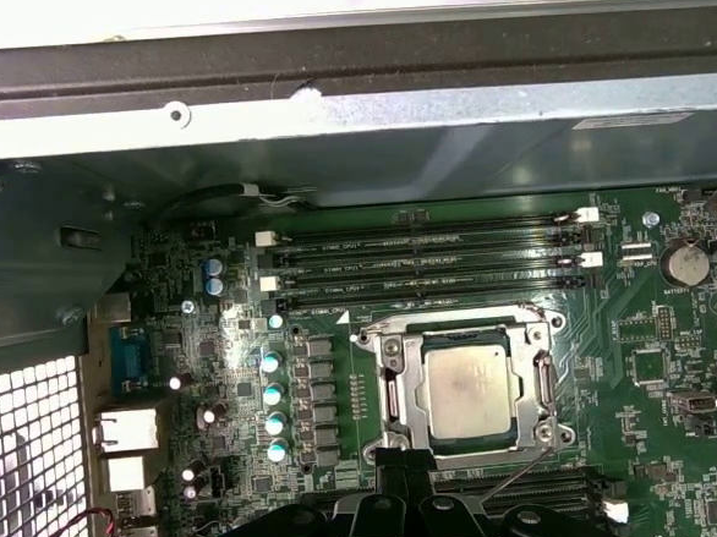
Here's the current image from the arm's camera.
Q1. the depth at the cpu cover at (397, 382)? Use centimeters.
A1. 22.5 centimeters

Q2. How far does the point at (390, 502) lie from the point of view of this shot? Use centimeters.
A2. 10.7 centimeters

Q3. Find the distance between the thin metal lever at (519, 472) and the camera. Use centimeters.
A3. 22.9 centimeters

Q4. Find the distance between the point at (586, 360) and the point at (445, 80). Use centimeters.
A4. 19.3 centimeters

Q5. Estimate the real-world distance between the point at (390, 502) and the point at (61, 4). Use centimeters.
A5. 27.9 centimeters

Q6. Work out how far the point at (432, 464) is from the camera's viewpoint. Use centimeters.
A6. 13.9 centimeters

